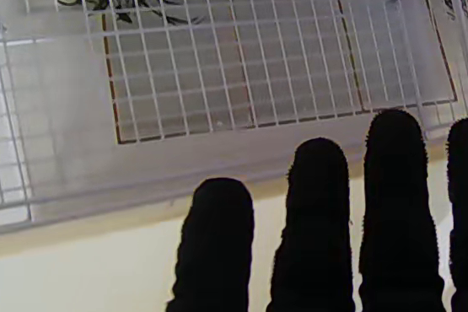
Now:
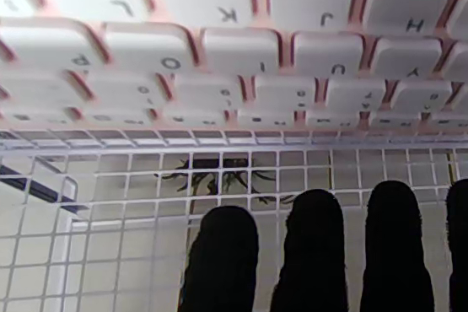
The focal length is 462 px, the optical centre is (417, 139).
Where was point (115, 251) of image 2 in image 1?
[40, 73]
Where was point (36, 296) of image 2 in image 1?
out of view
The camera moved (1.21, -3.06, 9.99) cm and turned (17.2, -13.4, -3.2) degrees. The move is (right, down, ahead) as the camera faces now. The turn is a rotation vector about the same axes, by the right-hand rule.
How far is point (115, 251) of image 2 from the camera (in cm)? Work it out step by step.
Match in image 1: (40, 73)
Lens distortion: small
Without the rotation = (40, 73) rotated by (-17.2, 13.4, 3.2) degrees = (194, 197)
Shift in x = 194 - 115 = 79 px
Pixels from centre = 194 - 417 = -223 px
Depth = (focal length · move right - pixels from centre · move ahead) / shift = (462 · 1.21 - (-223) · 9.99) / 79 = (559.02 - (-2227.77)) / 79 = 2786.79 / 79 = 35.3 cm
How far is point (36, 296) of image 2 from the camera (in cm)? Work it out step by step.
Match in image 1: out of view, so can't triangulate
Estimated depth ≈ 33.1 cm
